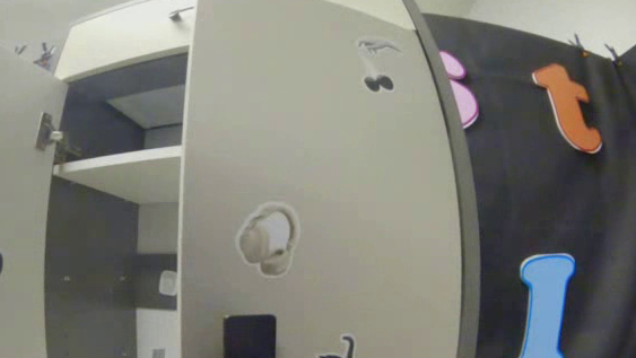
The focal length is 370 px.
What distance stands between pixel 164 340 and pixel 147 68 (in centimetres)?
56.4

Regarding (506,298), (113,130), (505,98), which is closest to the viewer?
(113,130)

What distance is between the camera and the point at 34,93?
0.353 metres

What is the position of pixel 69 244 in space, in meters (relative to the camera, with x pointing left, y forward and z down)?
(0.352, 0.416, 0.093)

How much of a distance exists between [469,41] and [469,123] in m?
0.285

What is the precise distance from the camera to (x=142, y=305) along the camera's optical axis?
600 millimetres

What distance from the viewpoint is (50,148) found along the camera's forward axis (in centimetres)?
37.9

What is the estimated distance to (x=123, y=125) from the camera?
1.932ft

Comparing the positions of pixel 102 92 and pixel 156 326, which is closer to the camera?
pixel 102 92

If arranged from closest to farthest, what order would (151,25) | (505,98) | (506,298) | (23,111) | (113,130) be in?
(23,111)
(151,25)
(113,130)
(506,298)
(505,98)

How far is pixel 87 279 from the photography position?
0.447 meters

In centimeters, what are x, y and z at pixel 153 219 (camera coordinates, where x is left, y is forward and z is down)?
(32.3, 65.0, 8.4)

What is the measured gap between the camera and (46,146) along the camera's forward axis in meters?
0.374

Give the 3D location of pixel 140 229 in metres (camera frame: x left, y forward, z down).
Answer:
(0.349, 0.641, 0.106)

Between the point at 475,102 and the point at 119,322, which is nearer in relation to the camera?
the point at 119,322

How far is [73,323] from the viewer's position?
39.2 cm

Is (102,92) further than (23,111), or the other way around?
(102,92)

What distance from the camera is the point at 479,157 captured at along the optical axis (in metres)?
0.732

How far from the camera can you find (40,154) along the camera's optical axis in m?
0.361

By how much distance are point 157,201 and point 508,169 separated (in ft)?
2.415

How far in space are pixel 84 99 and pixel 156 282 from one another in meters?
0.415

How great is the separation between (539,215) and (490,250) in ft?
0.508

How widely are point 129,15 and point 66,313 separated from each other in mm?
536
